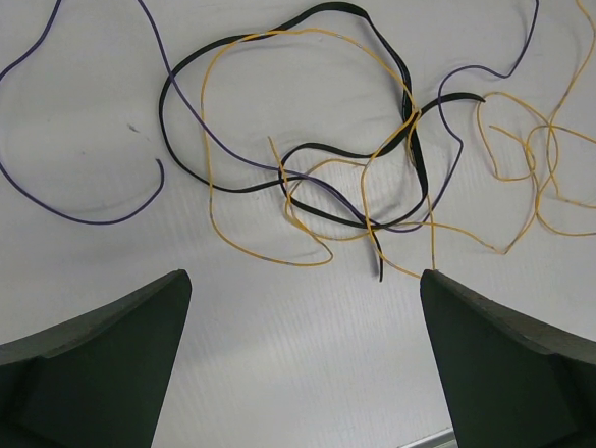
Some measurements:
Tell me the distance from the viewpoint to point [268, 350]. approximately 0.276 metres
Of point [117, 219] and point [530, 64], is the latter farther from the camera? yes
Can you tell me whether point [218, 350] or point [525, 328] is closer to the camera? point [525, 328]
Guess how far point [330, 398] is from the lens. approximately 0.287 metres
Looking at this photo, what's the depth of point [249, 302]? approximately 0.271 metres
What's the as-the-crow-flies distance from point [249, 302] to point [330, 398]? approximately 0.094 metres
